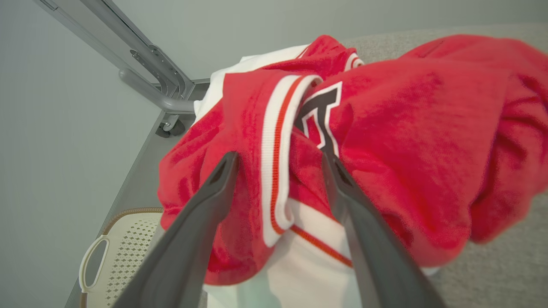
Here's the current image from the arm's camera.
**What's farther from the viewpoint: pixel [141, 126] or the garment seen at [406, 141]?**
pixel [141, 126]

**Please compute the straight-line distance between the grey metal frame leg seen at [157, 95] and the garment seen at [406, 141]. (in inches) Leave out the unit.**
30.3

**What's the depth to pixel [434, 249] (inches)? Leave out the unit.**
2.6

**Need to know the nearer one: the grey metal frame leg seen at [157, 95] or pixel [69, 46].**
pixel [69, 46]

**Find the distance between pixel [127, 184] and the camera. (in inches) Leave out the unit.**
25.1

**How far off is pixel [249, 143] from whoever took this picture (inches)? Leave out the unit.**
3.8

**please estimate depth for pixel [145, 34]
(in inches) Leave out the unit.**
24.2

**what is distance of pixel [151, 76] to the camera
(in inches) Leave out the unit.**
28.8

